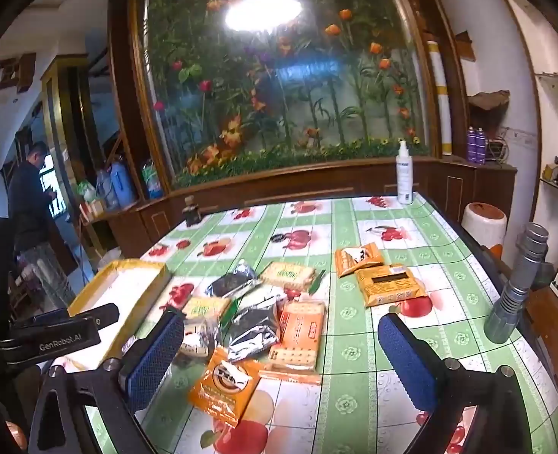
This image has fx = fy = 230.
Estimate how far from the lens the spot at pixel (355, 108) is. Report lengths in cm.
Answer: 121.4
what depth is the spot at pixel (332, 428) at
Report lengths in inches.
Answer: 6.3
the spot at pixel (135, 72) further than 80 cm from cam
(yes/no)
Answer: yes
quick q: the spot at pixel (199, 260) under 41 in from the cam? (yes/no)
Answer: yes
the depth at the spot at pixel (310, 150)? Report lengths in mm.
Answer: 1355
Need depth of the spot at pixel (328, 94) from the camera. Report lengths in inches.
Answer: 47.2
